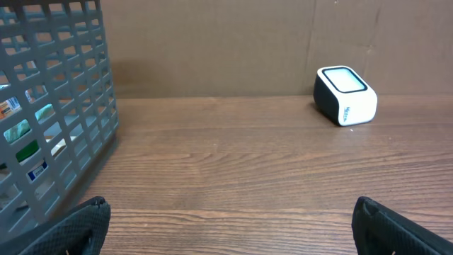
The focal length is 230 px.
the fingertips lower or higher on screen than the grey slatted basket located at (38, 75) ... Lower
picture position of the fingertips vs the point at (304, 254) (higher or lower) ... Higher
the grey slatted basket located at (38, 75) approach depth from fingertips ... 0.15 meters
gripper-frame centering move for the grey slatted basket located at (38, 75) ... Left by 0.19 meters, then up by 0.02 meters
